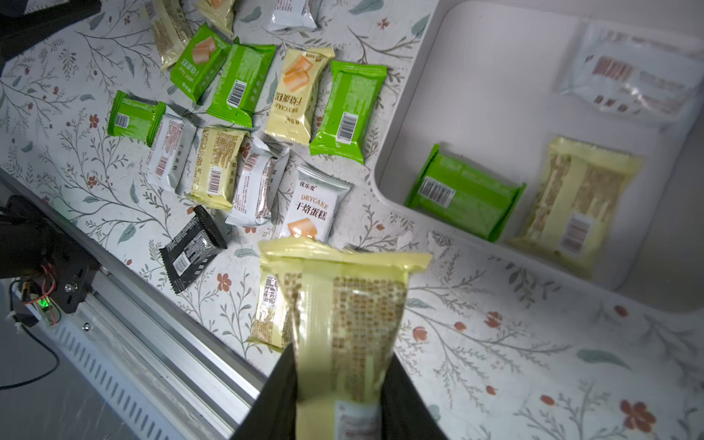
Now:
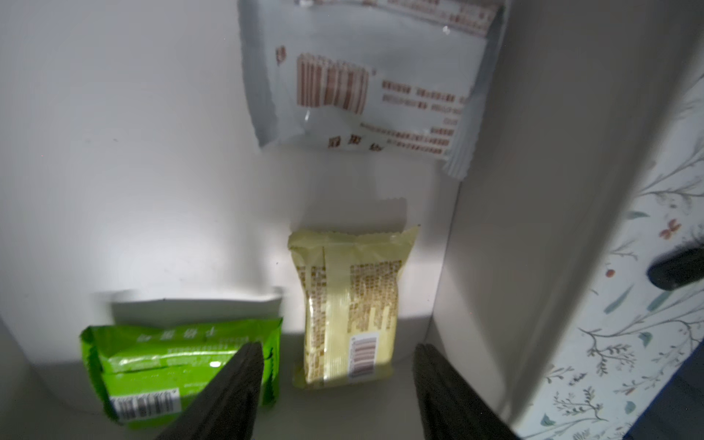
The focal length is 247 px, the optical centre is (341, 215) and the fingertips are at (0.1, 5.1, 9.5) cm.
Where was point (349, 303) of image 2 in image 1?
[580, 185]
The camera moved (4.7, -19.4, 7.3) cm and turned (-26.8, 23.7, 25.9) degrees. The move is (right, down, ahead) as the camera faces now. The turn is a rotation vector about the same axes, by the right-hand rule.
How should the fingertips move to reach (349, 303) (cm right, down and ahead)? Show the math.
In image 1: (580, 185)
Lens distortion: small
With the camera's turn undone = (580, 185) rotated by (26.8, -23.7, -25.9) degrees = (409, -7)
Parallax in y = -7 - 303 = -310 px
Pixels from centre = -7 - 215 = -222 px
Depth = (focal length × move down - pixels from centre × move ahead) / parallax = (247 × (-19.4) - (-222) × 7.3) / (-310) = (-4791.8 - (-1620.6)) / (-310) = -3171.2 / (-310) = 10.2 cm
Right of the camera ≈ 0.3 cm
Down from the camera ≈ 3.4 cm
Offset = (right, down, depth) - fingertips = (0.3, 3.4, 10.2) - (0.1, 5.1, 9.5) = (0.2, -1.7, 0.7) cm
If I closed now, would that point be between the fingertips? maybe
